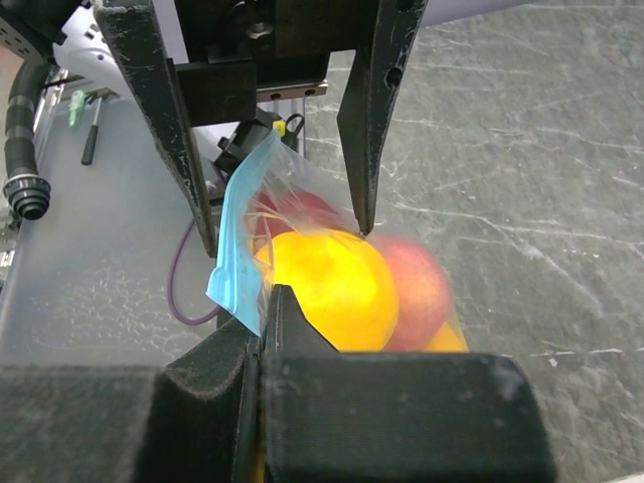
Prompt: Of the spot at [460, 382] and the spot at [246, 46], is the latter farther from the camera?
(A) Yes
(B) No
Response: (A) Yes

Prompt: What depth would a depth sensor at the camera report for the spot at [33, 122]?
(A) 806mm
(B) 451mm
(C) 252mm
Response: (A) 806mm

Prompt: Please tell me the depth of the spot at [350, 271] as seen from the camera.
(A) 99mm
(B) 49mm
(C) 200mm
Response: (C) 200mm

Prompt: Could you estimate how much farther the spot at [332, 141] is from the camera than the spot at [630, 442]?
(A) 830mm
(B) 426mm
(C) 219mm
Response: (C) 219mm

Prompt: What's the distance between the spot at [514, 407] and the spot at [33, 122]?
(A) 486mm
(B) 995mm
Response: (B) 995mm

